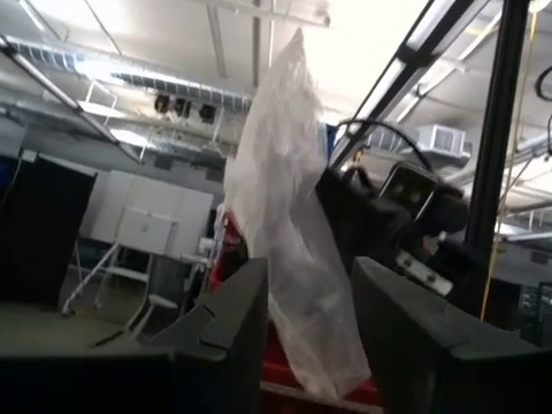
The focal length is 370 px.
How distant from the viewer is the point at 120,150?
515.1 centimetres

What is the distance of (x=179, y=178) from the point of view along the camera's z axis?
5248mm

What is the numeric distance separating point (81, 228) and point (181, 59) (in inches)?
103.68

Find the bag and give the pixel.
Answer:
(294, 240)

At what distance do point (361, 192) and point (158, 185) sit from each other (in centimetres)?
503.7

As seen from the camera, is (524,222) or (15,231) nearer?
(15,231)

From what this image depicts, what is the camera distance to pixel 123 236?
189.68 inches

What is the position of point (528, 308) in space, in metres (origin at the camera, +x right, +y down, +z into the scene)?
(3.504, 1.414, 5.077)

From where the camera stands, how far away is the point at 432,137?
11.568 ft

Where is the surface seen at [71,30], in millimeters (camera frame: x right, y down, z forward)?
(-1907, -1648, 3477)

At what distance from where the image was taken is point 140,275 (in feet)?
15.787

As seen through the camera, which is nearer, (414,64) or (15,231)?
(414,64)

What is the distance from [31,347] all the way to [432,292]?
365.9cm

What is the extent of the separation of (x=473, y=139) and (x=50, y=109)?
5066 mm

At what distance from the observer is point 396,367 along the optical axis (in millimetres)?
79

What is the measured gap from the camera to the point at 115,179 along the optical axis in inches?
196.88

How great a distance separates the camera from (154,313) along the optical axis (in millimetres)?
2929

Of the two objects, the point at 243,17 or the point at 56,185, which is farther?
the point at 56,185
